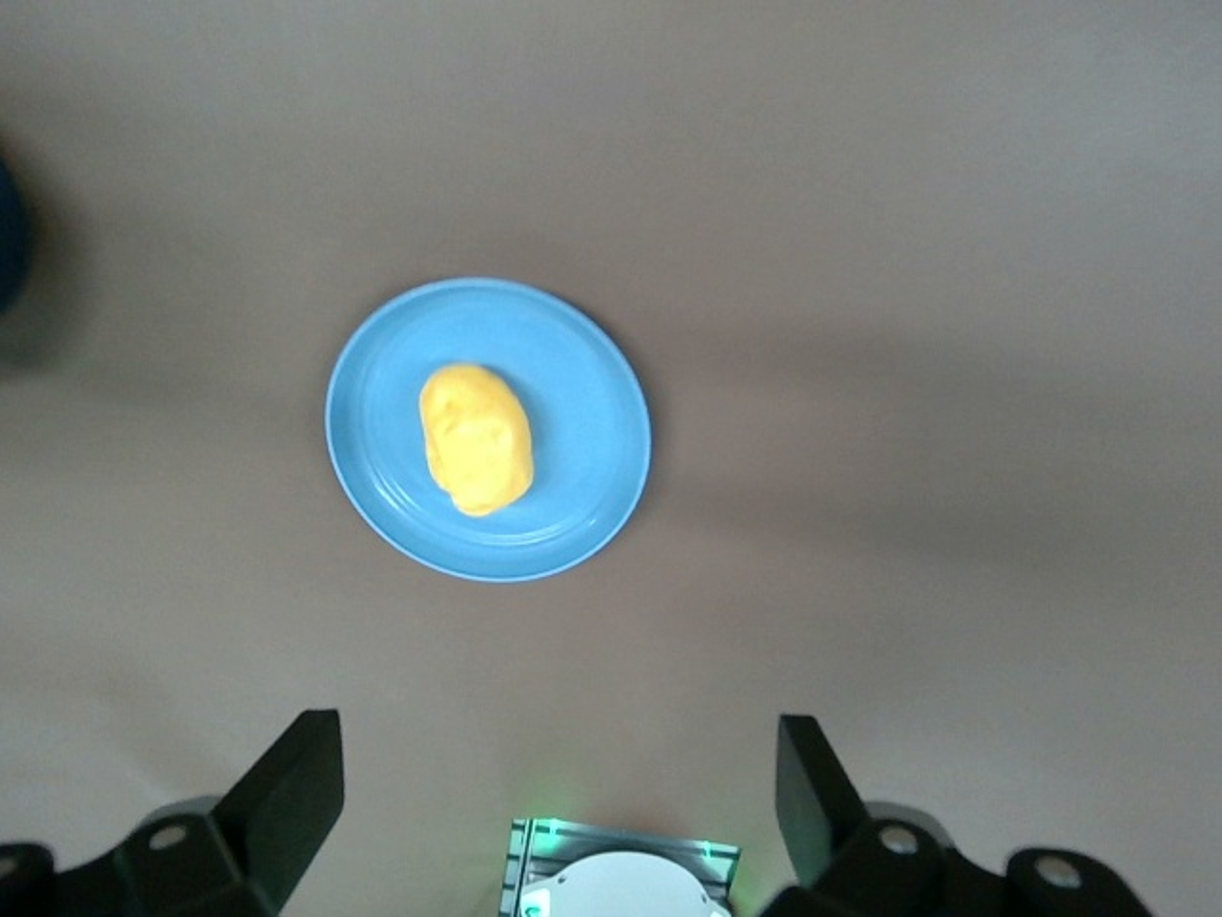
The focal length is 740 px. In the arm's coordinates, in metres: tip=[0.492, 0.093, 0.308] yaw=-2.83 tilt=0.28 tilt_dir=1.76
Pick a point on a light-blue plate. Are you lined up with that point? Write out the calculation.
Light-blue plate: at (569, 377)
Where the gripper would land: (609, 369)
Offset right in the picture ≈ -0.023 m
Offset up in the picture ≈ -0.007 m
Picture right, in the arm's axes = (cos(yaw), sin(yaw)) = (cos(-2.83), sin(-2.83)) = (-0.952, -0.307)
Picture up, in the arm's axes = (-sin(yaw), cos(yaw)) = (0.307, -0.952)
Move = offset right × picture right + offset up × picture up = -0.023 × (-0.952, -0.307) + (-0.007) × (0.307, -0.952) = (0.020, 0.014) m
New position = tip + move = (0.492, 0.093) + (0.020, 0.014) = (0.512, 0.107) m
Distance to move = √(0.020² + 0.014²) = 0.024 m
Lined up (within 0.02 m)? 0.024 ≥ 0.02, so no
